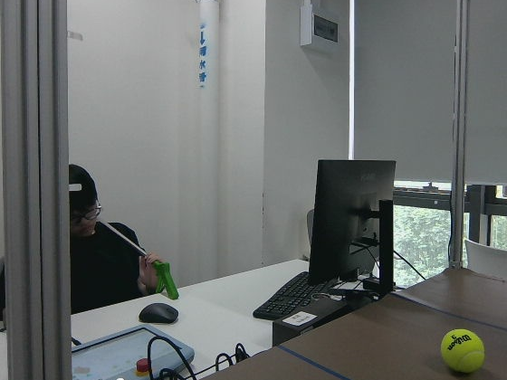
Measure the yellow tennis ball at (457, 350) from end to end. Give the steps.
True size ≈ 6.6 cm
Endpoints: (441, 350), (483, 350)
Size in pixels = 483 − 441 = 42 px
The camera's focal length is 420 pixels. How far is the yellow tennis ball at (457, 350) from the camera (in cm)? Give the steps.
Depth = focal length × true size / size in pixels = 420 × 6.6 / 42 = 66.0 cm
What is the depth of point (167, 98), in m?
2.698
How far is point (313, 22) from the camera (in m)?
2.650
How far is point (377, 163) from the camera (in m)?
1.325
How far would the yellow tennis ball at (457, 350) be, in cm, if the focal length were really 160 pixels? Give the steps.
Depth = focal length × true size / size in pixels = 160 × 6.6 / 42 = 25.1 cm
